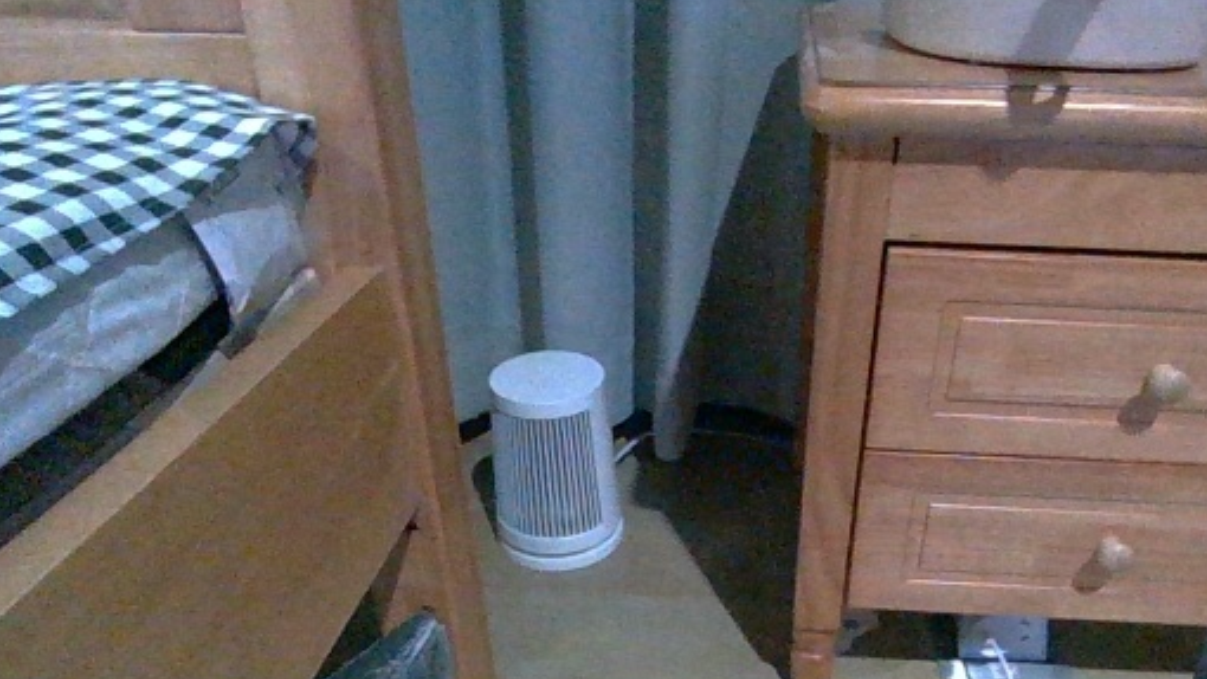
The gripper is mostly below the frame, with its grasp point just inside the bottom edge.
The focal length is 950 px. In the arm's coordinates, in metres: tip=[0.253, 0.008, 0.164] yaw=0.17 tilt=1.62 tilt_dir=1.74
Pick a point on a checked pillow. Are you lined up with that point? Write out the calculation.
Checked pillow: pixel (112, 171)
Spot straight below the gripper: below the image
Offset right in the image ≈ -0.257 m
Offset up in the image ≈ 0.306 m
Image right, in the arm's axes = (cos(yaw), sin(yaw)) = (cos(0.17), sin(0.17)) = (0.986, 0.169)
Image up, in the arm's axes = (-sin(yaw), cos(yaw)) = (-0.169, 0.986)
Move = offset right * image right + offset up * image up = -0.257 * (0.986, 0.169) + 0.306 * (-0.169, 0.986) = (-0.305, 0.258) m
New position = tip + move = (0.253, 0.008) + (-0.305, 0.258) = (-0.052, 0.266) m
Distance to move = sqrt((-0.305)^2 + 0.258^2) = 0.399 m
Lined up (within 0.02 m)? 0.399 >= 0.02, so no
